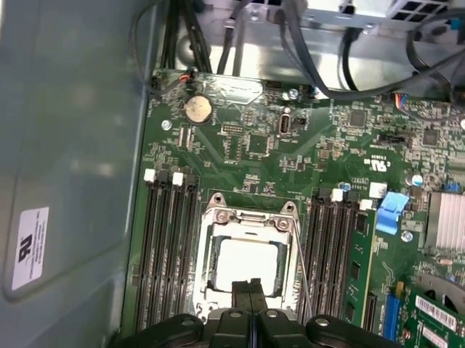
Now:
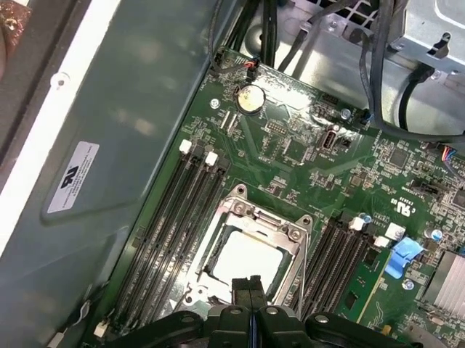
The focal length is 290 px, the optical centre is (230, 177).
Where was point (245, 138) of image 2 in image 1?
[206, 148]
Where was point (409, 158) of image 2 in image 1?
[368, 115]
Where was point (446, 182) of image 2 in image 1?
[410, 127]
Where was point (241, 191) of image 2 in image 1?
[218, 199]
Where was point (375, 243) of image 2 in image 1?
[361, 208]
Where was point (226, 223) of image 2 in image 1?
[213, 235]
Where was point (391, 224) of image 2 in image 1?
[372, 184]
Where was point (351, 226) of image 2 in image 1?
[332, 199]
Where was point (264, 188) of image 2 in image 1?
[239, 189]
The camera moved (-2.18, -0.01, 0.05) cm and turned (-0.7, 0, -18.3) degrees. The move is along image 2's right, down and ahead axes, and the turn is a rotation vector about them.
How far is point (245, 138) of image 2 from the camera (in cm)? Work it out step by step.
In image 1: (206, 148)
Lens distortion: small
Without the rotation = (206, 148) rotated by (0.7, 0, 18.3) degrees = (217, 138)
Shift in x = 217 - 245 = -28 px
Pixels from centre = 217 - 230 = -13 px
Depth = (focal length · move right - pixels from centre · move ahead) / shift = (290 · (-2.18) - (-13) · 0.05) / (-28) = (-632.2 - (-0.65)) / (-28) = -631.55 / (-28) = 22.6 cm
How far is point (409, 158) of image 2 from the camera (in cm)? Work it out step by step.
In image 1: (368, 115)
Lens distortion: small
Without the rotation = (368, 115) rotated by (0.7, 0, 18.3) degrees = (381, 158)
Shift in x = 381 - 409 = -28 px
Pixels from centre = 381 - 230 = 151 px
Depth = (focal length · move right - pixels from centre · move ahead) / shift = (290 · (-2.18) - 151 · 0.05) / (-28) = (-632.2 - 7.55) / (-28) = -639.75 / (-28) = 22.8 cm
